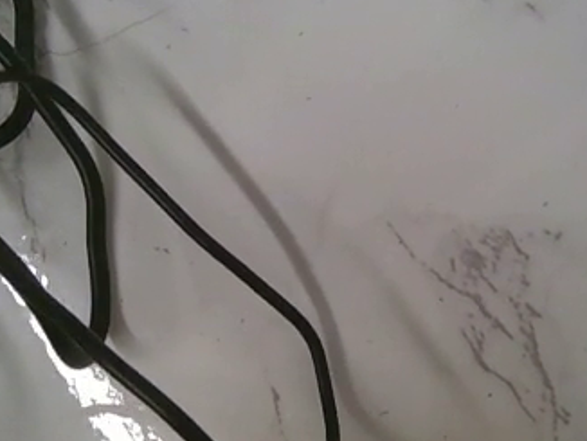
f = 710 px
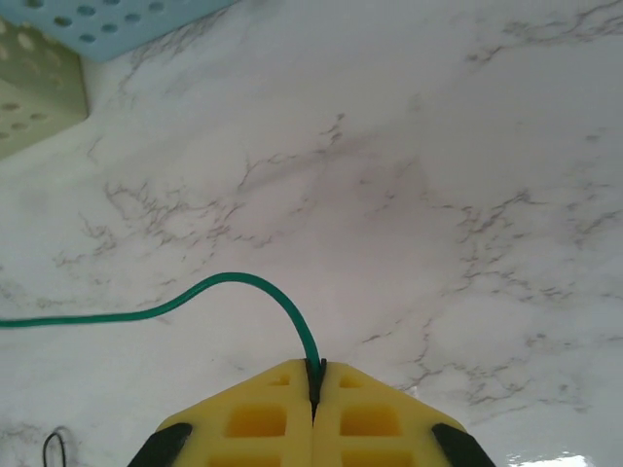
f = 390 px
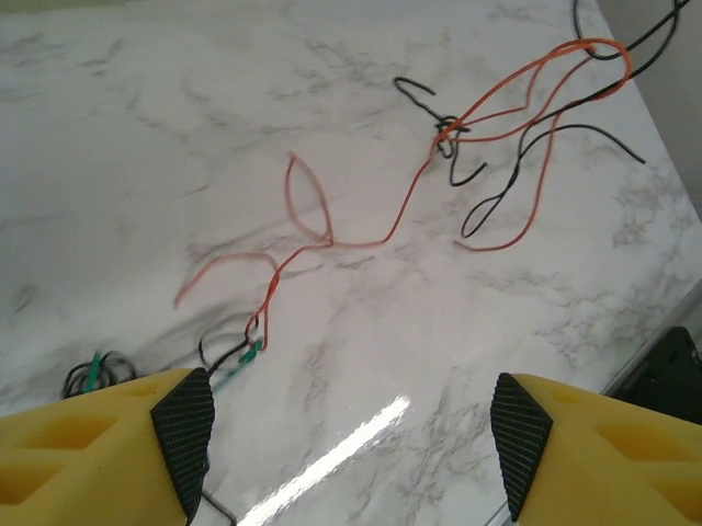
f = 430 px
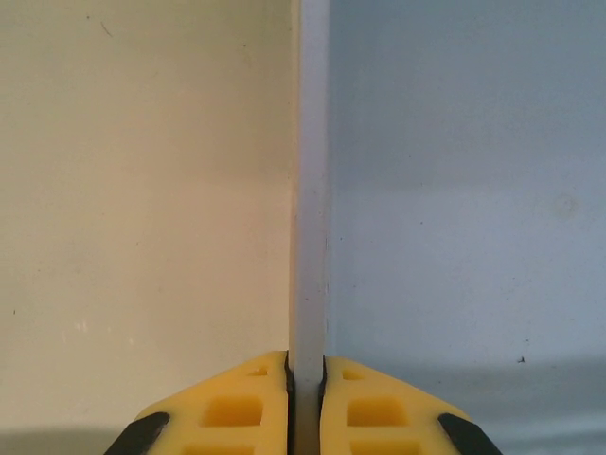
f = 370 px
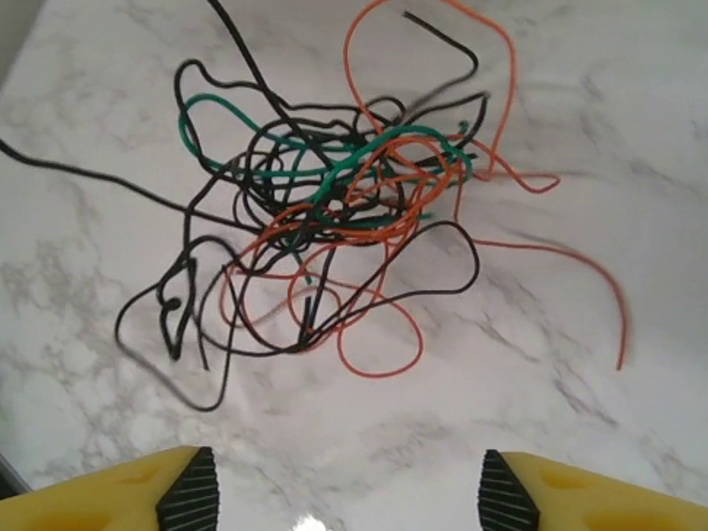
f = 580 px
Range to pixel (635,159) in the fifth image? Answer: 25.8 cm
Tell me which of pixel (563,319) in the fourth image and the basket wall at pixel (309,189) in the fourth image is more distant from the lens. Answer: Pixel (563,319) in the fourth image
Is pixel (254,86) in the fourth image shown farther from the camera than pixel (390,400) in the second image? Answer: Yep
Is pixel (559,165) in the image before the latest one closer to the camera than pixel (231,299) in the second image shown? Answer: Yep
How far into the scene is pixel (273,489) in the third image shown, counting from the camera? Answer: 24.6 cm
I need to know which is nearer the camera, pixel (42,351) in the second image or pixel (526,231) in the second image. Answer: Pixel (526,231) in the second image
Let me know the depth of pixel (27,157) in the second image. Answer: 24.7 cm
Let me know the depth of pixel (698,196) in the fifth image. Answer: 24.2 cm
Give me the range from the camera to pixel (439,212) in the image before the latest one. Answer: 15.1 cm
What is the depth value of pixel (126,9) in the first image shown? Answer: 11.3 cm
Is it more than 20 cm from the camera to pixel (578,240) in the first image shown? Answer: Nope
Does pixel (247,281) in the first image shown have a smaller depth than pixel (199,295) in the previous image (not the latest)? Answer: Yep
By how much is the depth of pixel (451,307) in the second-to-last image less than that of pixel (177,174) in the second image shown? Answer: 6.3 cm
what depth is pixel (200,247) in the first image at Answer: 10.5 cm
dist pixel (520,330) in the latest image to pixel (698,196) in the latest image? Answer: 9.3 cm
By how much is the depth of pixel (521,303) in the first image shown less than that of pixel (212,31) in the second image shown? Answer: 12.3 cm
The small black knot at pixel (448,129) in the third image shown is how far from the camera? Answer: 35.7 cm
